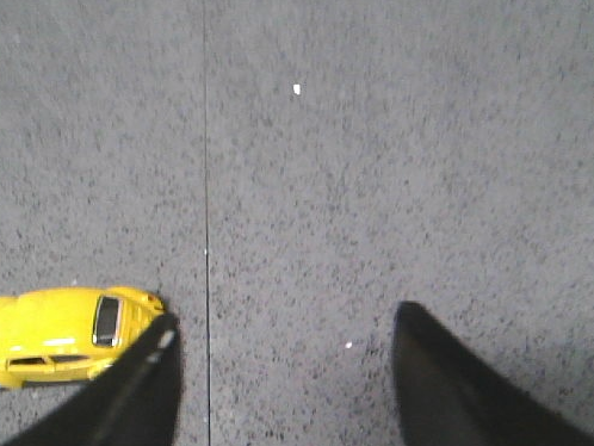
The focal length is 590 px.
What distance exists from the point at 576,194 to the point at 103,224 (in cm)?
27.3

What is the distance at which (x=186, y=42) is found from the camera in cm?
42.9

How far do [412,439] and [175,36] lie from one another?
15.24 inches

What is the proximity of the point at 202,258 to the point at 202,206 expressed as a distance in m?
0.035

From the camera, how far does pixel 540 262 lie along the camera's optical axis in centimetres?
30.8

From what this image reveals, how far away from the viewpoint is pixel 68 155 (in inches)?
15.38

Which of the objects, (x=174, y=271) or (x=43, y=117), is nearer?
(x=174, y=271)

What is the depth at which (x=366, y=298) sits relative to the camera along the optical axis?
311mm

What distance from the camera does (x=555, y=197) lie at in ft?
1.065

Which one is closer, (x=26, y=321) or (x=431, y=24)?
(x=26, y=321)

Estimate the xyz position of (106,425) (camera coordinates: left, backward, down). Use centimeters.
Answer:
(2.4, -7.6, 2.6)

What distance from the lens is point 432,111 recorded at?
14.35 inches

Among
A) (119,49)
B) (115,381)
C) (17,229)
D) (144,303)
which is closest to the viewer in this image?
(115,381)

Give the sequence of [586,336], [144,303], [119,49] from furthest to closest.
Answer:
[119,49]
[144,303]
[586,336]

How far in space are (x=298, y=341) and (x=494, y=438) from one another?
0.778 feet

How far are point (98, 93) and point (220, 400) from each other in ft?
0.784

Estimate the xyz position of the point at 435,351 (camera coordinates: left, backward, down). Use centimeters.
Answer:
(-2.2, -9.5, 2.0)

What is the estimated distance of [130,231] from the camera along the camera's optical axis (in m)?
0.354

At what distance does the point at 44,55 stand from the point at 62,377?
26.0cm

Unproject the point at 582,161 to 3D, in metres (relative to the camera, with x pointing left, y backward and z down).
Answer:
(-0.159, -0.333, -0.035)

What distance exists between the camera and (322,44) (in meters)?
0.407

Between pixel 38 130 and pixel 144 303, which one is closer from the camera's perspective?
pixel 144 303

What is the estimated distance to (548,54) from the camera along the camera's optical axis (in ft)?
1.222
